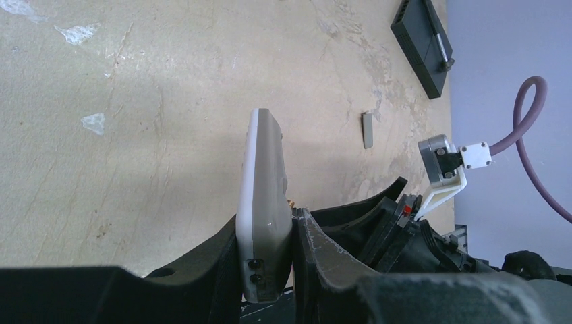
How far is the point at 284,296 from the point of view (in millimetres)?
350

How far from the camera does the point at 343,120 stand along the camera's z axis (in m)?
0.444

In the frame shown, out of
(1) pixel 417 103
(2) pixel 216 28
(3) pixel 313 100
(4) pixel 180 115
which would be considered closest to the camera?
(4) pixel 180 115

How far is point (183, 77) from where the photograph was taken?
0.280 metres

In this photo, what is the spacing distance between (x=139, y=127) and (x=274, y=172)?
17.5 centimetres

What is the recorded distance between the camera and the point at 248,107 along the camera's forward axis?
0.329 m

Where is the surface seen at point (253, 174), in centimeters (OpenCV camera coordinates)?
(-1.6, 0.4, 12.9)

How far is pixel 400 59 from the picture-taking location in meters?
0.575

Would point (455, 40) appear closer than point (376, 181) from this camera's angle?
No

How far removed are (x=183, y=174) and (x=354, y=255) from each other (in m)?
0.173

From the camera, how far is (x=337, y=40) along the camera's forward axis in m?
0.444

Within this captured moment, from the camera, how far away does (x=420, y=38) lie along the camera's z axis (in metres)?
0.586

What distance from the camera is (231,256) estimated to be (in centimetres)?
9.4

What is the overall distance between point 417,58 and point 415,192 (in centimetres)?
27.3

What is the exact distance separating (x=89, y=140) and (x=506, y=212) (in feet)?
2.739

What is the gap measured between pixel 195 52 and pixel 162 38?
0.032m

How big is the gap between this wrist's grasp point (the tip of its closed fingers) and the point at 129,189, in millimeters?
161

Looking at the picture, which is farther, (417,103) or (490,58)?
(490,58)

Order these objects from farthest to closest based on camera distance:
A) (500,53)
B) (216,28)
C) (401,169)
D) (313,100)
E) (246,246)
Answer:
(500,53) → (401,169) → (313,100) → (216,28) → (246,246)

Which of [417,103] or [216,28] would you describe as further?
[417,103]

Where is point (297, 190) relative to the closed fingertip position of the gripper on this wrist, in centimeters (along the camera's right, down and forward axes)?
(1.6, 0.9, 22.6)

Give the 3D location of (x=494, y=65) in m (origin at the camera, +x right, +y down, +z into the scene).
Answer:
(0.508, -0.246, 0.715)

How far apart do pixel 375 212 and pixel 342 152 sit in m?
0.222

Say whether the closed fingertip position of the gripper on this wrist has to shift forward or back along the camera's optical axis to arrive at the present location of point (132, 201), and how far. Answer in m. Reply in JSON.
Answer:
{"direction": "forward", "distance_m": 0.098}

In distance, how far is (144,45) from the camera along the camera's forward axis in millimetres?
258

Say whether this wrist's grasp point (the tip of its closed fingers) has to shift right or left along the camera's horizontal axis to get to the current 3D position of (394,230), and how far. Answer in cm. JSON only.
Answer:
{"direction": "right", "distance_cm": 8.9}

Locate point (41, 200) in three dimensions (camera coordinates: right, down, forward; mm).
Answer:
(-180, 26, 207)
